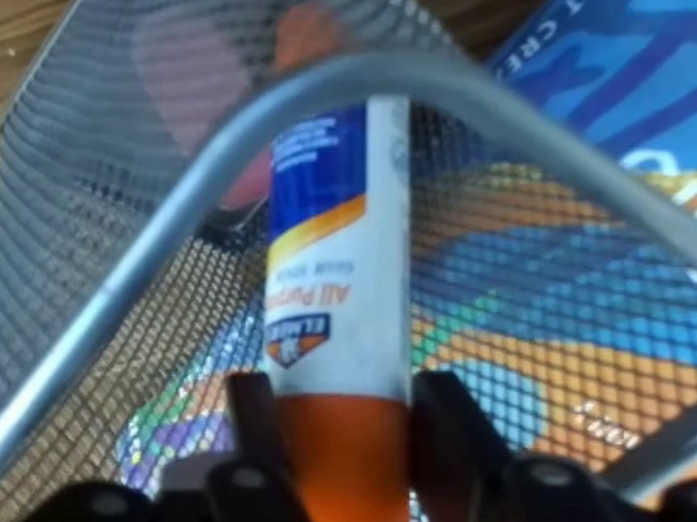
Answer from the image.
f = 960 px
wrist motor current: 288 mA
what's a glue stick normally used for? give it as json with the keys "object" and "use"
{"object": "glue stick", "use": "sticking paper and other light materials together"}
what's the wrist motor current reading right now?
288 mA
the point at (137, 466) vs the point at (20, 55), which is further away
The point at (137, 466) is more distant.
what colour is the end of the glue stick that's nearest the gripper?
that end of the glue stick is orange.
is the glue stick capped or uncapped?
the glue stick is capped.
Farther one, the glue stick near (327, 290) or the point at (76, 44)?
The point at (76, 44), it's more distant.
Which one is closer up, the point at (113, 495) or the point at (516, 64)?
I'd say the point at (113, 495).
